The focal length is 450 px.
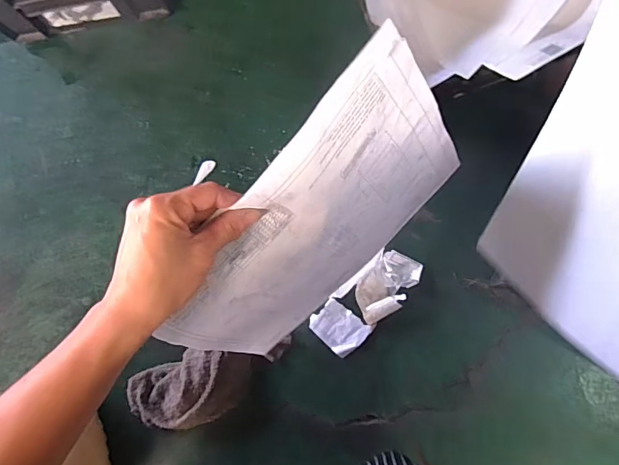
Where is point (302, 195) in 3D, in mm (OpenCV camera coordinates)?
(-5, -28, 340)

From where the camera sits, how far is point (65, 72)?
682mm

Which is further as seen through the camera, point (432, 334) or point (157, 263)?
point (432, 334)

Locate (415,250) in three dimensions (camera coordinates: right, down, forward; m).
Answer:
(0.142, 0.024, 0.611)

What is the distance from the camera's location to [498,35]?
53.1 centimetres

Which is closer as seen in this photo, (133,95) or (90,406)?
(90,406)

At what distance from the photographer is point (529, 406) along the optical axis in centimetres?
59.9

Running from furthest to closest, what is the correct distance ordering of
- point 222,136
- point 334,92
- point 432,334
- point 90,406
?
point 222,136
point 432,334
point 334,92
point 90,406

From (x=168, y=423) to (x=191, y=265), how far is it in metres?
0.37

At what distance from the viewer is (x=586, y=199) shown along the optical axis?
366 millimetres

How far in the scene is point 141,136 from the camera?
0.66 metres

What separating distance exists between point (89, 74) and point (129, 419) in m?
0.50

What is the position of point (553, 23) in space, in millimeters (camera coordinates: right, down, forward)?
(272, -232, 506)

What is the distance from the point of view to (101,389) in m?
0.28

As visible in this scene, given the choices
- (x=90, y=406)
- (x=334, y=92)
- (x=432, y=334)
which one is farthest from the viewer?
(x=432, y=334)

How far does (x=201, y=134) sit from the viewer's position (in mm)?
652

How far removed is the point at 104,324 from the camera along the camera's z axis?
0.28 m

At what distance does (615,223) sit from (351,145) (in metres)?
0.21

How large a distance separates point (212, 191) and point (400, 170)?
0.578 feet

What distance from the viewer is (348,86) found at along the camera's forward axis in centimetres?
31.5

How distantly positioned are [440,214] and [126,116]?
1.533 ft

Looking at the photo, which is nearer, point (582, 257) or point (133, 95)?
point (582, 257)

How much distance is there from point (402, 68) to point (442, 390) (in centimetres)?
42.1
